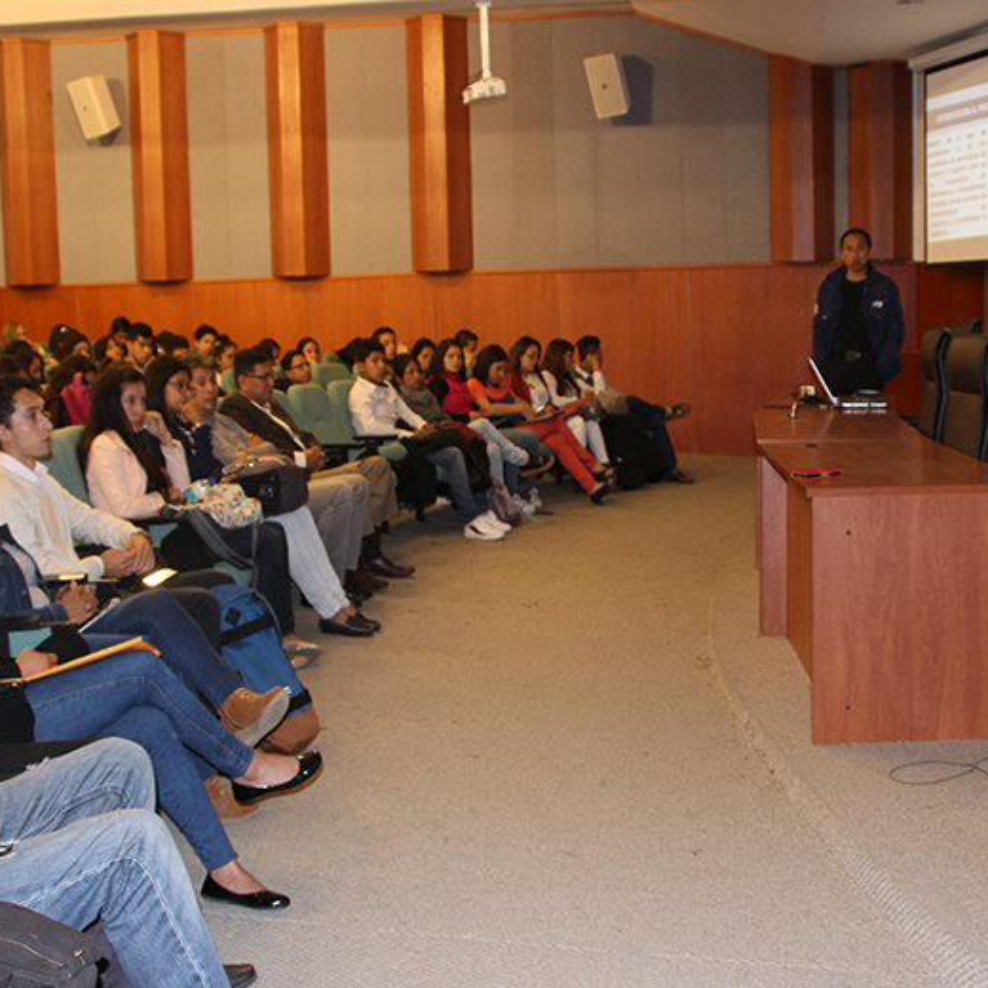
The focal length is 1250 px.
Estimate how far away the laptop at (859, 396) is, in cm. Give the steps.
Edges: (808, 365), (888, 405)
True span ≈ 41.4 cm
Span in the image = √((888 − 808)² + (405 − 365)²) = 89 px
Depth = focal length × true span ÷ span in the image = 1250 × 41.4 ÷ 89 = 581.5 cm
